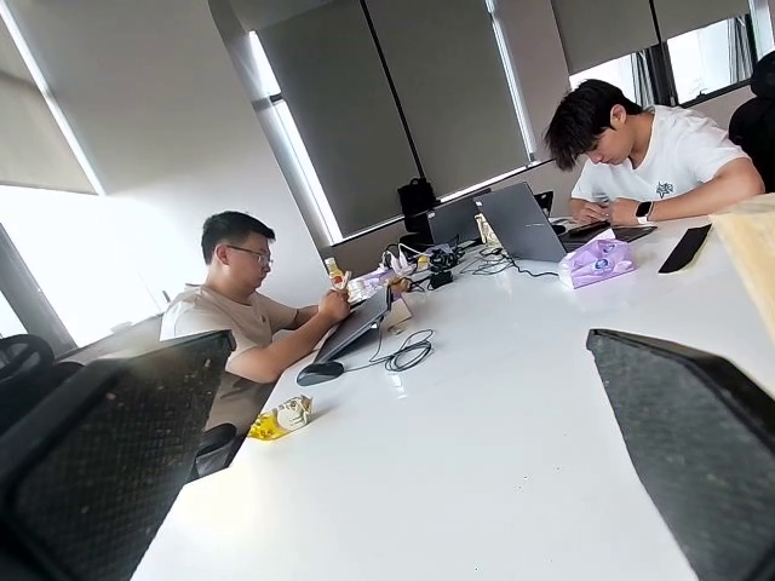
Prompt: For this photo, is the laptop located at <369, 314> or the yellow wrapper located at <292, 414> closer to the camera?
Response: The yellow wrapper

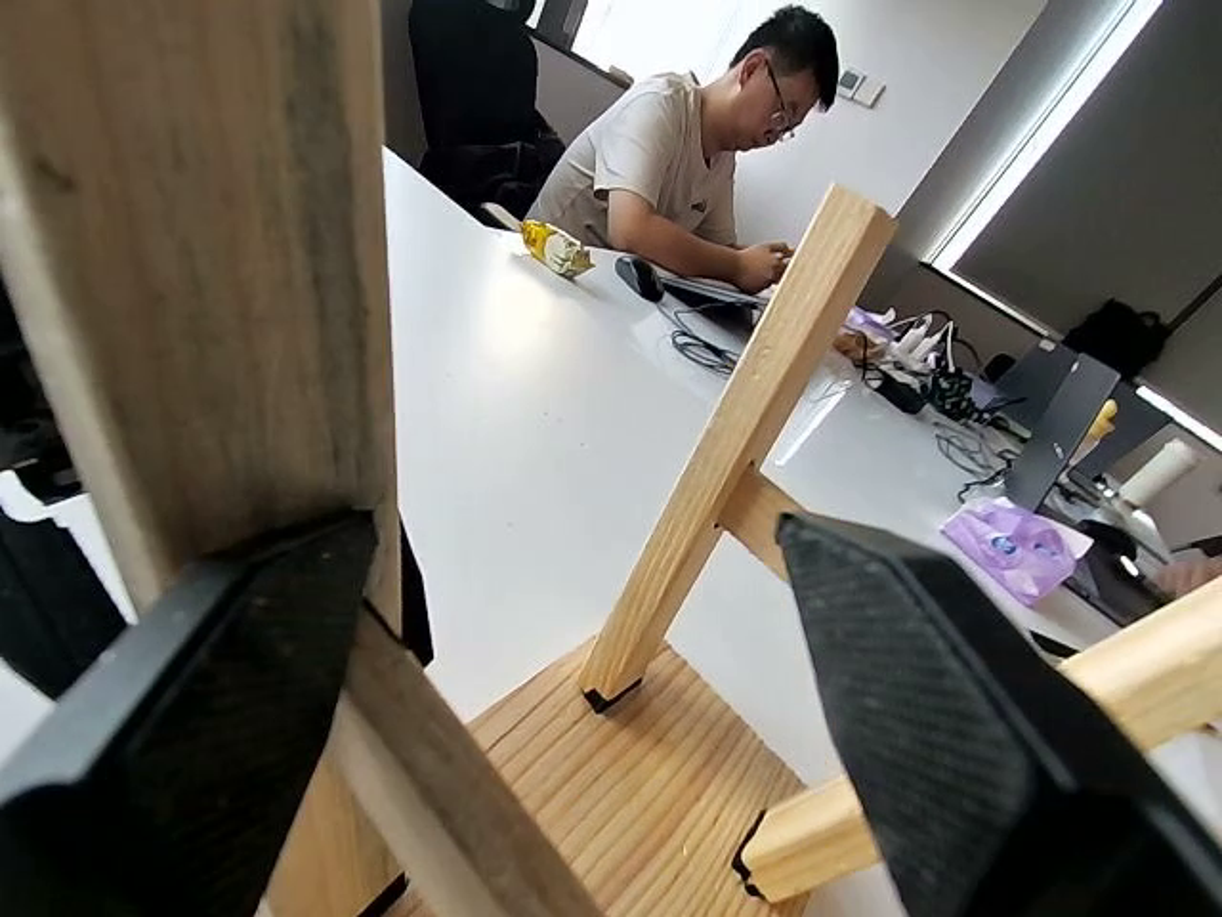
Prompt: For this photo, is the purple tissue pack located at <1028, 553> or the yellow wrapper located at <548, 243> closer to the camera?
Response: The purple tissue pack

